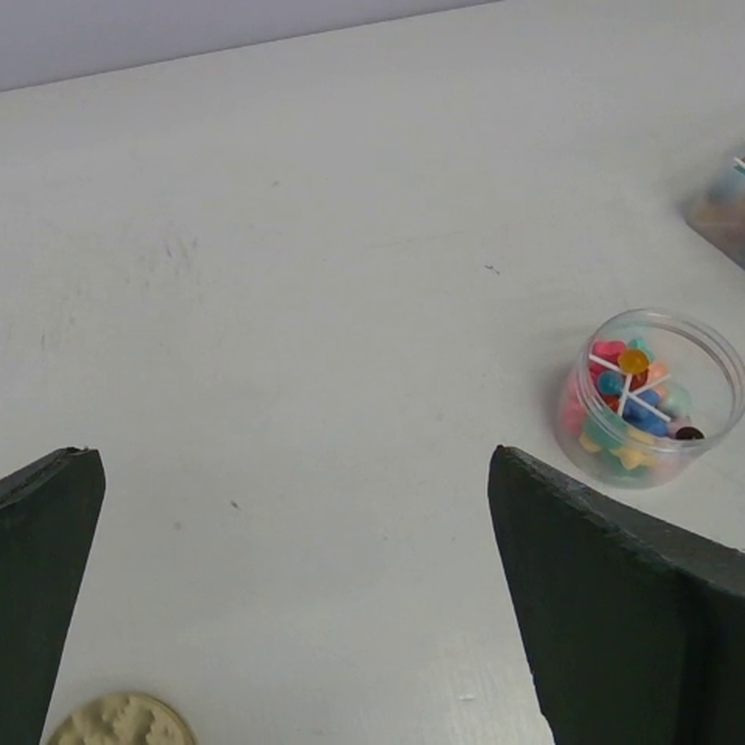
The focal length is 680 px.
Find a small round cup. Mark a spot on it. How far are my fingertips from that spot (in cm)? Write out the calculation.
Where the fingertips would meet: at (290, 462), depth ≈ 14.9 cm
Small round cup: at (679, 399), depth ≈ 37.1 cm
Ahead = object depth - fingertip depth = 37.1 - 14.9 = 22.2 cm
Right of the fingertips ≈ 21.3 cm
Down from the fingertips ≈ -0.7 cm
Total distance = sqrt(ahead^2 + right^2 + down^2) = sqrt(22.2^2 + 21.3^2 + (-0.7)^2) = 30.8 cm
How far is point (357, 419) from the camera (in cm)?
42.0
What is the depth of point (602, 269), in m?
0.45
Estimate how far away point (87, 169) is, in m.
0.56
